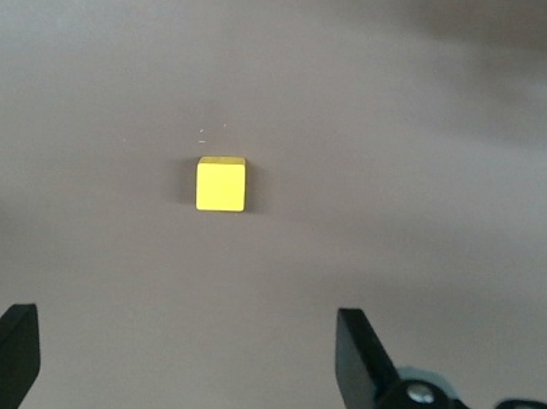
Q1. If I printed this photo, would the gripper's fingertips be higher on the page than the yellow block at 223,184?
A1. no

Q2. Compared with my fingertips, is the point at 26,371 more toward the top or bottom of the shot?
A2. bottom

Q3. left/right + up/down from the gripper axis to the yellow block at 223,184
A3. right 12 mm / down 32 mm

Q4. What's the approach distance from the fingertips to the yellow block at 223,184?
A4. 361 mm

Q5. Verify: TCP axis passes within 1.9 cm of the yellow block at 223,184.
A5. no

